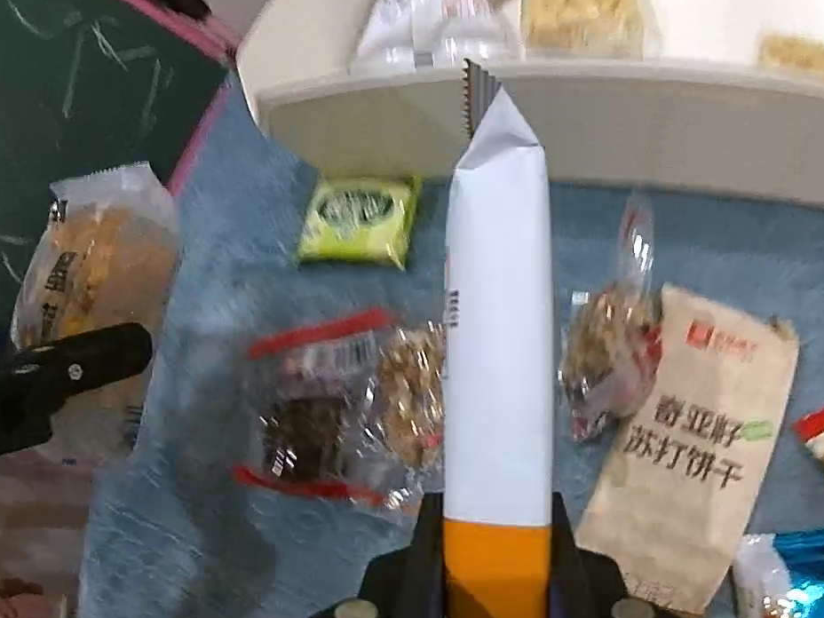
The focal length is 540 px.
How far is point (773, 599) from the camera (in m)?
0.167
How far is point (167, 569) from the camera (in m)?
0.253
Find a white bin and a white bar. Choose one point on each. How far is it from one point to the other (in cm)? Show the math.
White bin: pixel (605, 138), depth ~ 19.9 cm
White bar: pixel (498, 325), depth ~ 9.2 cm
Offset across the image ~ 9.4 cm
Depth offset = 19.9 - 9.2 = 10.7 cm
Distance = sqrt(offset across the image**2 + depth offset**2) = sqrt(9.4**2 + 10.7**2) = 14.2 cm
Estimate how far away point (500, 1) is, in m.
0.269
